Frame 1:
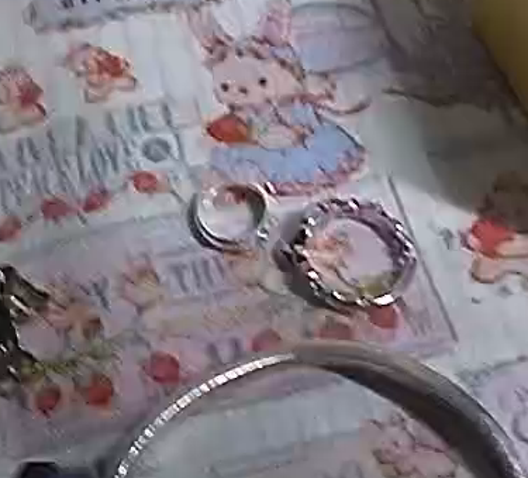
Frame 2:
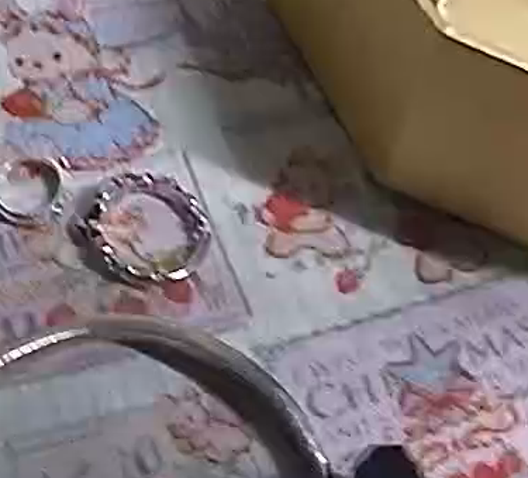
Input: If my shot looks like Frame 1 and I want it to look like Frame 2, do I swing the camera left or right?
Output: right
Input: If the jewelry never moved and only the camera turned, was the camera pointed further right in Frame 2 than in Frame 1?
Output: yes
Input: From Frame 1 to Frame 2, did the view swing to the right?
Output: yes
